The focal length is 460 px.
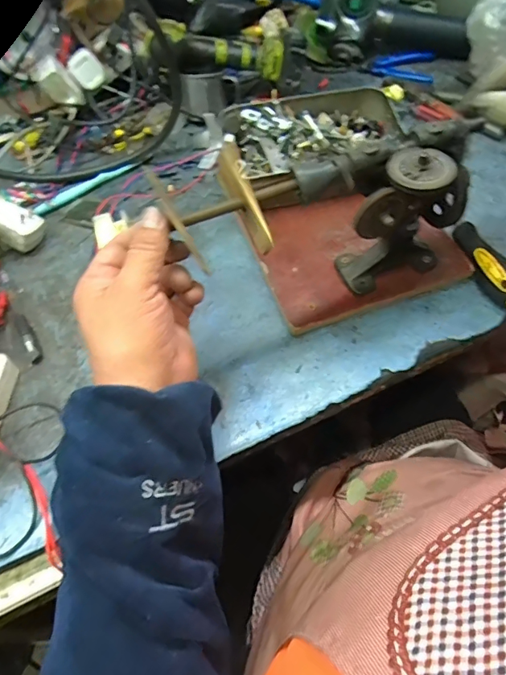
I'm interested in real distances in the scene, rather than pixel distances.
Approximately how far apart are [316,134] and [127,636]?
0.49m

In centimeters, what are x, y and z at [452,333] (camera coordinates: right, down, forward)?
(19.1, -0.4, 44.0)

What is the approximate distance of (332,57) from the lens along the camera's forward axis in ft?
2.31

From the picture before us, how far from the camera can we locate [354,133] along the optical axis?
0.53 m

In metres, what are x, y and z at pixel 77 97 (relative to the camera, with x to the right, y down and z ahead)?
(-0.242, -0.332, 0.618)

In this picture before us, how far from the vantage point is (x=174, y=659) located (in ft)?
0.86

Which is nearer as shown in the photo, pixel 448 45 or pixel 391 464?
pixel 391 464

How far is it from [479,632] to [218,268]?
39.8 cm

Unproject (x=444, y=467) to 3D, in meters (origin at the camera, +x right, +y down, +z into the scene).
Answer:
(0.159, 0.107, 0.387)

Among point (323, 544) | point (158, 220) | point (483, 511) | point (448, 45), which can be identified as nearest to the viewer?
point (483, 511)

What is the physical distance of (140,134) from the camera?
0.64 meters

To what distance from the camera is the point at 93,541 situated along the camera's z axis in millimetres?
260

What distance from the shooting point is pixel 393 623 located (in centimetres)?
21.5

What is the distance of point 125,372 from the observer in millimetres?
285

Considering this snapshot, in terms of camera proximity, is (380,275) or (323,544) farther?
(380,275)

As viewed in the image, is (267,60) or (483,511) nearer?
(483,511)

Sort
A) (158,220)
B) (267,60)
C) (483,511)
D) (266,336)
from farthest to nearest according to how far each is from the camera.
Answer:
(267,60)
(266,336)
(158,220)
(483,511)

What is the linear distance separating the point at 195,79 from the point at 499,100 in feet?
1.27

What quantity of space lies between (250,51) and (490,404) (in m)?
0.85

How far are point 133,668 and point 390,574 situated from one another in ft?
0.47

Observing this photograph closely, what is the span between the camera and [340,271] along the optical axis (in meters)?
0.47

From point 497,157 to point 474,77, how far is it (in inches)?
5.77

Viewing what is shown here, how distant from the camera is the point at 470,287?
1.524ft
